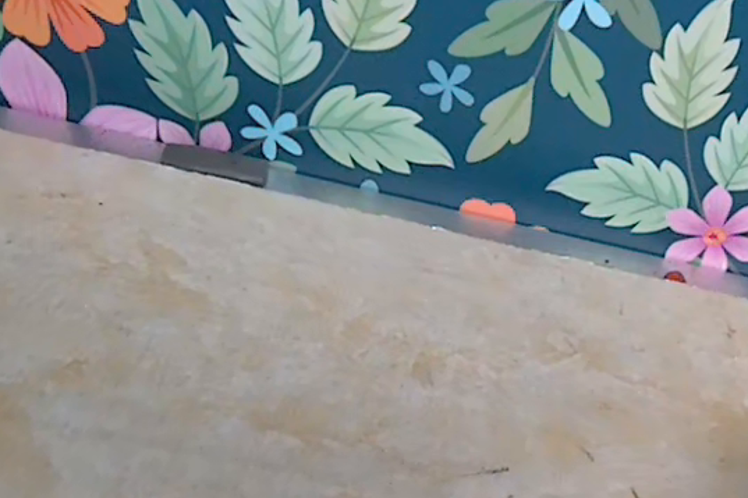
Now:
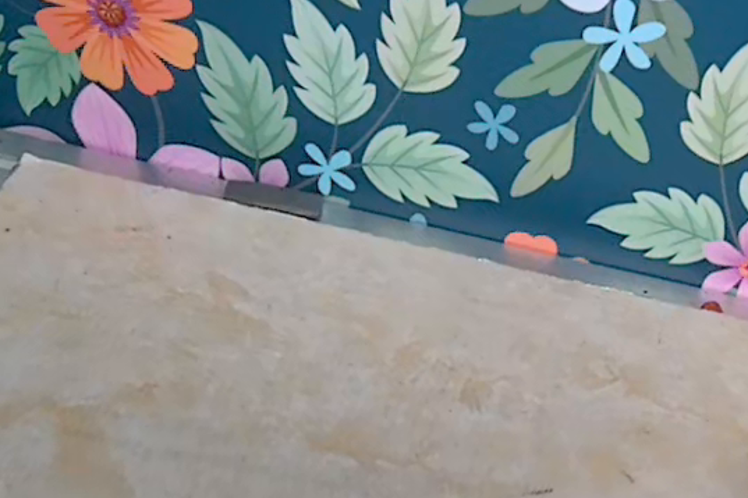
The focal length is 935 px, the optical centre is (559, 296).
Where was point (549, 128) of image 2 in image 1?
[506, 90]
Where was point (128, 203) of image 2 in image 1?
[56, 167]
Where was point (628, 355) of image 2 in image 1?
[589, 327]
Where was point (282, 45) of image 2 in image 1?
out of view
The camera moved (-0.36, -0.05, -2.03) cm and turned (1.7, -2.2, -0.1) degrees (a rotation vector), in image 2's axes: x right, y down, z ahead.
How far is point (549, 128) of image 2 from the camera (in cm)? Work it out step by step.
Same point in image 1: (506, 90)
Lens distortion: small, but non-square pixels can throw off triangulation
Depth ~ 50.6 cm
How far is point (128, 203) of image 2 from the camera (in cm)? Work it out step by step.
Same point in image 1: (56, 167)
Lens distortion: small
Without the rotation = (56, 167) rotated by (-1.7, 2.2, 0.1) degrees = (103, 197)
Disparity in x = 103 - 128 = -25 px
Pixels from centre = 103 - 559 = -456 px
Depth = (focal length * move right - pixels from centre * move ahead) / disparity = (935 * (-0.36) - (-456) * (-2.03)) / (-25) = (-336.6 - 925.68) / (-25) = -1262.28 / (-25) = 50.5 cm
